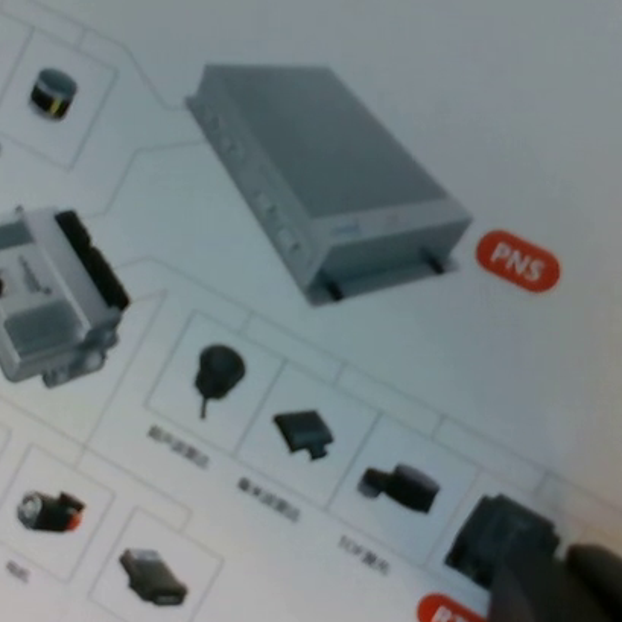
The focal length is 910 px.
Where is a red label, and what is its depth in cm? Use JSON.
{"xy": [507, 256], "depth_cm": 12.6}
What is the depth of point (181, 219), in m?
0.137
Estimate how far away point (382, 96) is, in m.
0.130
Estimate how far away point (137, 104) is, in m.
0.139
